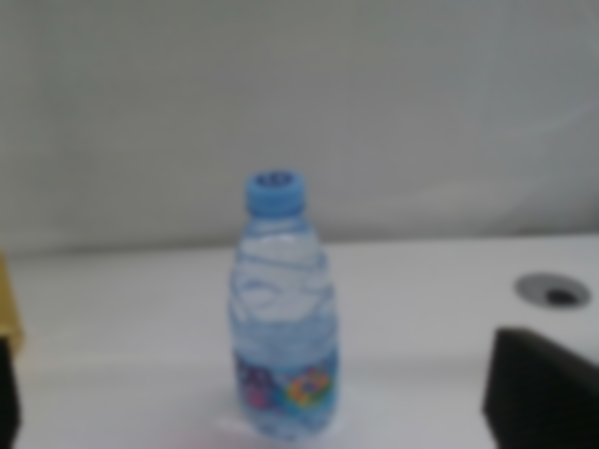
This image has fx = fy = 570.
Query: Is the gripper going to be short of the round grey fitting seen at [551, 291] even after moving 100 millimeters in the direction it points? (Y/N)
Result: Y
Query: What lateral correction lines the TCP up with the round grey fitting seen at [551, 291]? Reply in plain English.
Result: About 259 millimeters to the right, I think.
